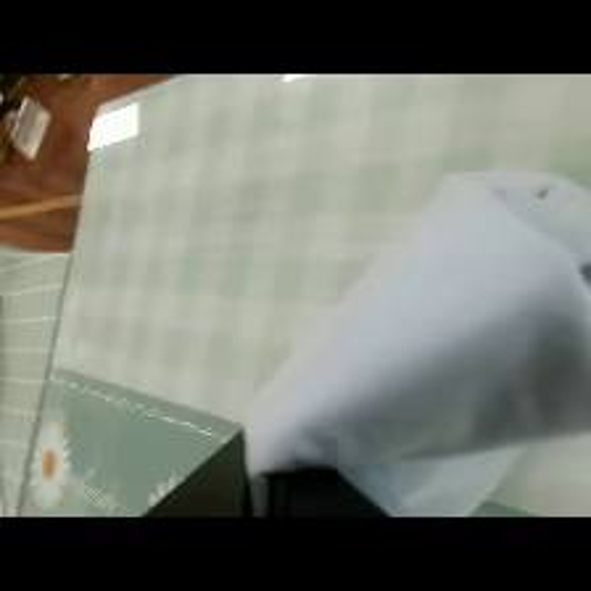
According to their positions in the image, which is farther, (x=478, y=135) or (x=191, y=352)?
(x=191, y=352)

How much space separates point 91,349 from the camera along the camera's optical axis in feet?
2.648

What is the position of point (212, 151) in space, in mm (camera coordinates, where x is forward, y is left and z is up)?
(646, 47, 189)

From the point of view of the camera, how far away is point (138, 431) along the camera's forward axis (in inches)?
27.55

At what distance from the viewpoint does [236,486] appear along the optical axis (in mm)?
149

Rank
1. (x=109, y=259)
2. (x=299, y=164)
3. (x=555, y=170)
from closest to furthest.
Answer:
(x=555, y=170) → (x=299, y=164) → (x=109, y=259)

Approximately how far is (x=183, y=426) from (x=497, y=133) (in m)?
0.407

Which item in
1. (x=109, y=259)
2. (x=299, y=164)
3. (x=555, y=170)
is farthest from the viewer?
(x=109, y=259)

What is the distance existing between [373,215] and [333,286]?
0.066 metres

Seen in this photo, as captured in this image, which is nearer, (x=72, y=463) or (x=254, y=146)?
(x=254, y=146)

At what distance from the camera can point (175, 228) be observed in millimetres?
686

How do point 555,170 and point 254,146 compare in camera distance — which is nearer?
point 555,170

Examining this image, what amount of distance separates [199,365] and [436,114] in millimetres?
331

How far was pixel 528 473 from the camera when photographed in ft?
1.209

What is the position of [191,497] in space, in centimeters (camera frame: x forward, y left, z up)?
(14.0, 1.5, -3.9)

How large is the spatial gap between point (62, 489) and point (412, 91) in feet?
2.182

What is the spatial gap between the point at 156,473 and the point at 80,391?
0.703ft

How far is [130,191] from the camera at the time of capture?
0.771 metres

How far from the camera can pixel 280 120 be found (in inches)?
22.31

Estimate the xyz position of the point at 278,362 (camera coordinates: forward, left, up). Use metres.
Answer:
(0.540, -0.020, -0.031)

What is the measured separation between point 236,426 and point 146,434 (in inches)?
6.12

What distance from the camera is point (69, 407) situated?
2.740 feet

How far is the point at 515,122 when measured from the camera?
15.27 inches
